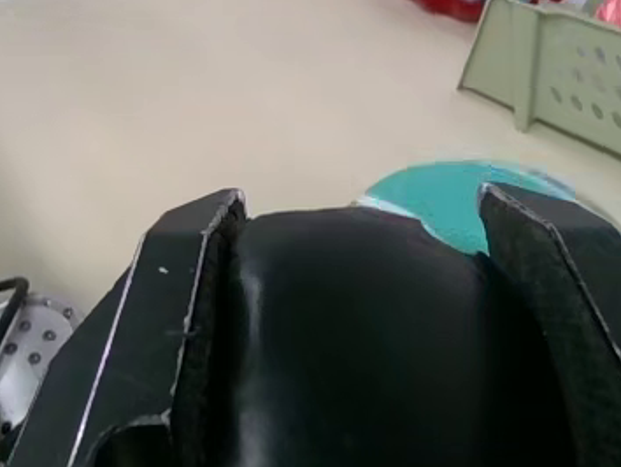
Relative to the camera, point (334, 373) sits at a depth of 7.0 cm.
From the viewpoint of this photo, point (451, 260) is 8.3 cm away.
In the real scene, point (478, 37) and point (49, 290) are separated by 42.5 cm, point to point.
Comparing point (123, 288) and point (49, 290), the smaller distance from the camera belongs to point (123, 288).
In this image, the depth of point (399, 236) is roughly 8.5 cm.
